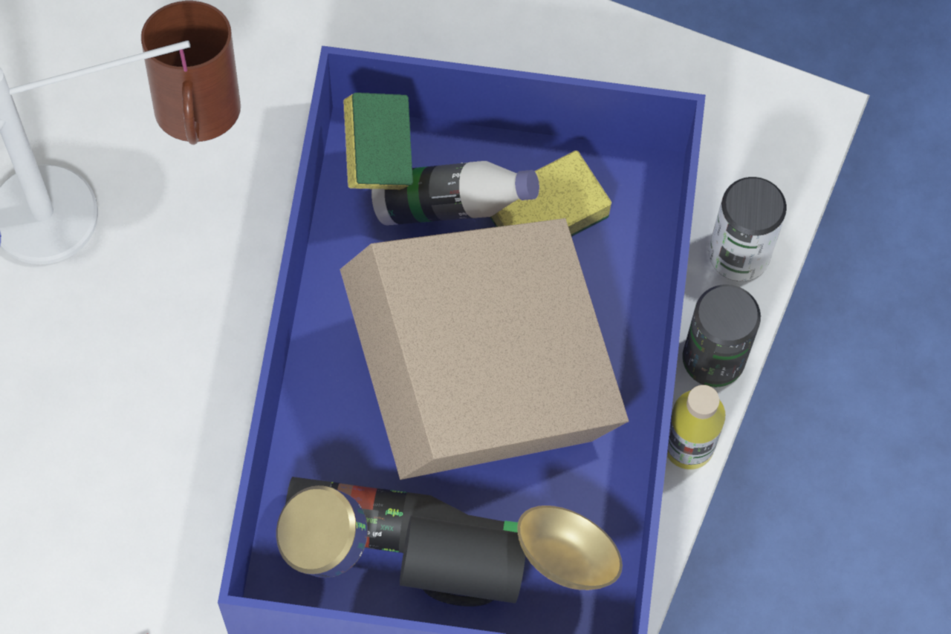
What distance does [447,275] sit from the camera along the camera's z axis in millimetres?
2145

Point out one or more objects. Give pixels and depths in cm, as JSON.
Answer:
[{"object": "bottle", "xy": [695, 427], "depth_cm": 214.9}]

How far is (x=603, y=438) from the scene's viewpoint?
7.385 feet

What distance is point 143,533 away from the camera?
2.206 meters

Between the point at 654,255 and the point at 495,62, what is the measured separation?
0.286 m

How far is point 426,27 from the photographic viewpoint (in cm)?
243.7

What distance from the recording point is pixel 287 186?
7.737ft

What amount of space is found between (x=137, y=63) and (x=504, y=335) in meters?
0.559

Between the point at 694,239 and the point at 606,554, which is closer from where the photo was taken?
the point at 606,554

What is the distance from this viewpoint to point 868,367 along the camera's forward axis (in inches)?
116.41

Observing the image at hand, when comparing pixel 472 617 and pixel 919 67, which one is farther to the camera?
pixel 919 67

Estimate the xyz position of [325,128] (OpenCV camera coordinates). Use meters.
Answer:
(-0.160, -0.201, 2.346)

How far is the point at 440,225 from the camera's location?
234.0cm

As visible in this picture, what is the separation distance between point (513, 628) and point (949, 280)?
1093 mm

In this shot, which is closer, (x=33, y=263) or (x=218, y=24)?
(x=218, y=24)

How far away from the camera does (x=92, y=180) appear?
2.357 metres

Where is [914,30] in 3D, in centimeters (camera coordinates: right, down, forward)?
(62.8, -41.0, 316.0)

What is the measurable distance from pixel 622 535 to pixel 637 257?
307 mm
